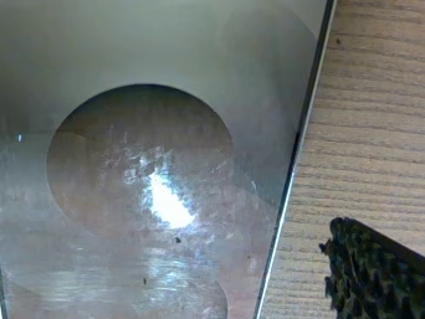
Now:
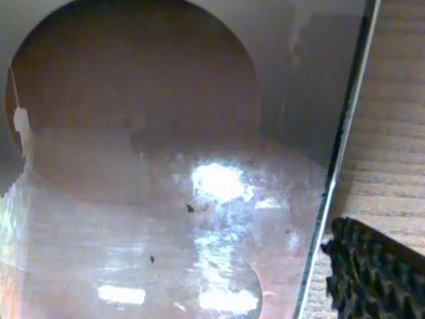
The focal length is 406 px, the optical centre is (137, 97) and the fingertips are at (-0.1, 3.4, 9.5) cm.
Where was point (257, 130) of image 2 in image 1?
[231, 180]
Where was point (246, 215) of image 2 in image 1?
[219, 244]
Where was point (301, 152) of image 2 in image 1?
[260, 197]
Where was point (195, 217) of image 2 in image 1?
[181, 247]
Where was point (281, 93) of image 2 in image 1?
[248, 155]
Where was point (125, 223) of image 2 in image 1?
[126, 252]
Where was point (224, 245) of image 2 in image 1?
[201, 268]
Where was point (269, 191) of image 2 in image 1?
[236, 226]
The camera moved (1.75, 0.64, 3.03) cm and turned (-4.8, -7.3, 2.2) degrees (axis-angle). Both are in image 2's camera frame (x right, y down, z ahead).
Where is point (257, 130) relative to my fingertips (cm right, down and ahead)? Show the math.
Match in image 1: (231, 180)
Lens distortion: small
With the camera's turn undone = (231, 180) rotated by (4.8, 7.3, -2.2) degrees = (288, 143)
Disparity in x = 288 - 257 = 31 px
Pixels from centre = 288 - 137 = 151 px
Depth = (focal length * move right - pixels from centre * move ahead) / disparity = (406 * 1.75 - 151 * 3.03) / 31 = (710.5 - 457.53) / 31 = 252.97 / 31 = 8.2 cm
Right of the camera = (x - centre x) * depth / focal length = (257 - 137) * 8.2 / 406 = 2.4 cm
Down from the camera = (y - centre y) * depth / focal length = (130 - 97) * 8.2 / 406 = 0.7 cm
Offset = (right, down, depth) - fingertips = (2.4, 0.7, 8.2) - (-0.1, 3.4, 9.5) = (2.5, -2.7, -1.3) cm
Would closing now pinch that exact spot? no
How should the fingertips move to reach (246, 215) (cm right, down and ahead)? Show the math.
Match in image 1: (219, 244)
Lens distortion: small
With the camera's turn undone = (219, 244) rotated by (4.8, 7.3, -2.2) degrees = (277, 207)
Disparity in x = 277 - 246 = 31 px
Pixels from centre = 277 - 137 = 140 px
Depth = (focal length * move right - pixels from centre * move ahead) / disparity = (406 * 1.75 - 140 * 3.03) / 31 = (710.5 - 424.2) / 31 = 286.3 / 31 = 9.2 cm
Right of the camera = (x - centre x) * depth / focal length = (246 - 137) * 9.2 / 406 = 2.5 cm
Down from the camera = (y - centre y) * depth / focal length = (215 - 97) * 9.2 / 406 = 2.7 cm
Offset = (right, down, depth) - fingertips = (2.5, 2.7, 9.2) - (-0.1, 3.4, 9.5) = (2.6, -0.7, -0.3) cm
Would closing now pinch that exact spot? maybe
